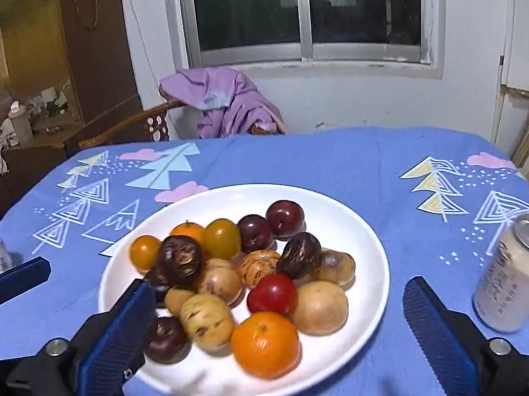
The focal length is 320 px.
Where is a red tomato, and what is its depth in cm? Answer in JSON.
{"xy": [276, 292], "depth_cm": 21.6}
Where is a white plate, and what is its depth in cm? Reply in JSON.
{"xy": [202, 378], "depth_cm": 20.0}
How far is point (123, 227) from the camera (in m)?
0.378
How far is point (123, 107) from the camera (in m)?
1.252
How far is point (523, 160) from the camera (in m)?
1.093
